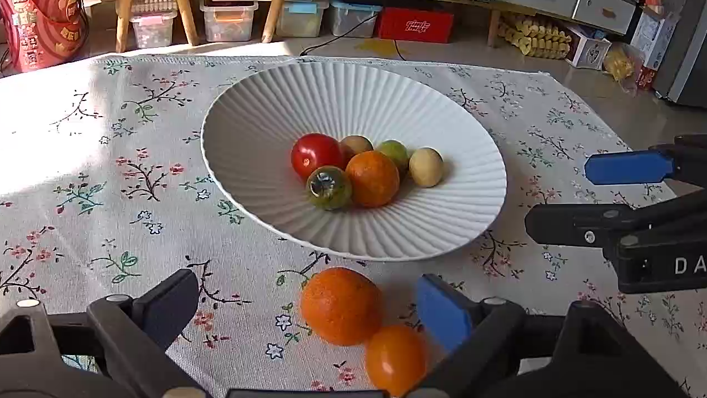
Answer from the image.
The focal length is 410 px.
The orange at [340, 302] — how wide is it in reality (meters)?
0.040
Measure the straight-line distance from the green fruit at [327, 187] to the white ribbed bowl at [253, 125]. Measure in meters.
0.087
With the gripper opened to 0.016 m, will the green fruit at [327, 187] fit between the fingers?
no
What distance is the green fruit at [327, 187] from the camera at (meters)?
0.239
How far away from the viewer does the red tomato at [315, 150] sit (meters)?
0.270
